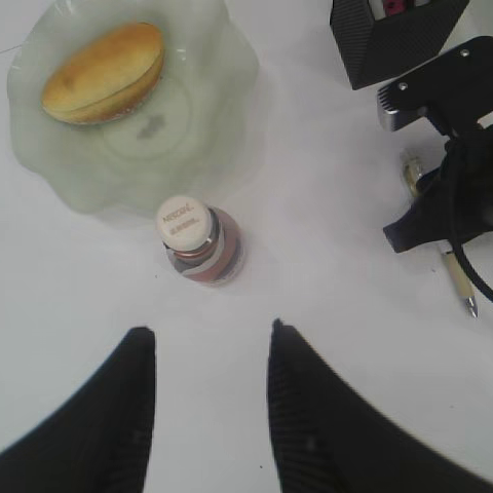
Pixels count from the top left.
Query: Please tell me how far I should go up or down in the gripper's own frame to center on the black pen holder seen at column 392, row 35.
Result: 2.8 inches up
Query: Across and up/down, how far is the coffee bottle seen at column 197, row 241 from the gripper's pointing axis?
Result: 0.3 inches left / 1.5 inches down
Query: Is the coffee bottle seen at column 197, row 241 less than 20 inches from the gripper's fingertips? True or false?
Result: true
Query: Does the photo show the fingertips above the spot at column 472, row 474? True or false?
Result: true
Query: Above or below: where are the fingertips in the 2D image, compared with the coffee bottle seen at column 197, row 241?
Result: below
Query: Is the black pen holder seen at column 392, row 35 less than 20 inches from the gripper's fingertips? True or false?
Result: true
